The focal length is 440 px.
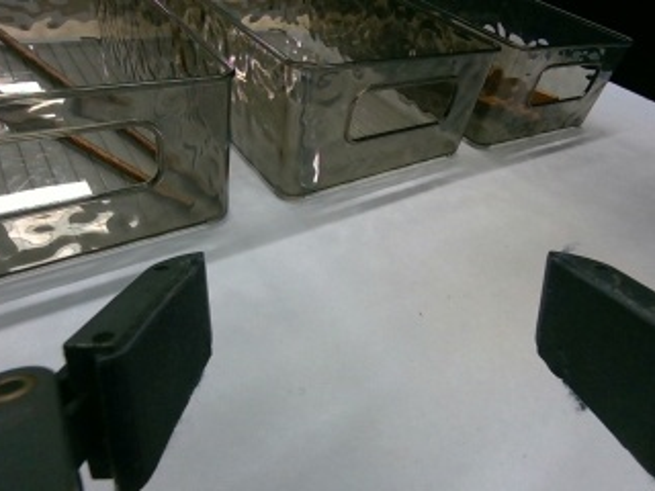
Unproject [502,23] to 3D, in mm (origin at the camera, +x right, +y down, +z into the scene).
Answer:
(178, -226, 443)

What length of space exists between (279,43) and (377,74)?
250mm

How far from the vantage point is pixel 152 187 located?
190 millimetres

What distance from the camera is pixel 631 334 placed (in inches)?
2.74

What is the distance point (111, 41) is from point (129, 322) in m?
0.346

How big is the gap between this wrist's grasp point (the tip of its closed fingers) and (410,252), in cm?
12.4

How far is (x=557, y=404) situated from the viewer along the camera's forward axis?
17.5cm

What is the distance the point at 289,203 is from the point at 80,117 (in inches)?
4.51

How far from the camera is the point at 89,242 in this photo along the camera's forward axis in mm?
189

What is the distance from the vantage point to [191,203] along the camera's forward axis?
0.683 ft

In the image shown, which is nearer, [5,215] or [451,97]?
[5,215]

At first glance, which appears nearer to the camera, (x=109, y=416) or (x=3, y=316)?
(x=109, y=416)

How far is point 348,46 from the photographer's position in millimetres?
403

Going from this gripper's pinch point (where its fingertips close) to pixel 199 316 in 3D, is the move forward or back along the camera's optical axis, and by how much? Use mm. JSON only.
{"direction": "back", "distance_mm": 21}

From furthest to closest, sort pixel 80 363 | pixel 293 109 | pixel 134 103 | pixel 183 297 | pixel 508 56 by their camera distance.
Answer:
1. pixel 508 56
2. pixel 293 109
3. pixel 134 103
4. pixel 183 297
5. pixel 80 363

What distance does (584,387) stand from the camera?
0.265ft

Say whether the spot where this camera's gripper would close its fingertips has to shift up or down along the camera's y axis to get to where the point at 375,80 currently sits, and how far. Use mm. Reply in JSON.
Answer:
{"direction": "up", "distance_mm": 90}

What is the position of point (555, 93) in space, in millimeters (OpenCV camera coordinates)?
(178, -119, 340)

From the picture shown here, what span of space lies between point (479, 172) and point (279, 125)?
155 millimetres

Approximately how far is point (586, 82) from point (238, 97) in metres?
0.285

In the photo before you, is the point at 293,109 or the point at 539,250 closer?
the point at 293,109

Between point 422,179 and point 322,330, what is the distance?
145 mm

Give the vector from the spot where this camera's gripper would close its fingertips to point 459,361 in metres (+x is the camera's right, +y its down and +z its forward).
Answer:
(0.042, 0.042, 0.072)

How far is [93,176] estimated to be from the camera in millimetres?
232

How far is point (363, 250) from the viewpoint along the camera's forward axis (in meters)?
0.227

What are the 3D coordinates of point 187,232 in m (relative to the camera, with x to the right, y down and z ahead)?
(-0.068, -0.006, 0.217)

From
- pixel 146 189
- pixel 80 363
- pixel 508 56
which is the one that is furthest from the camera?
pixel 508 56
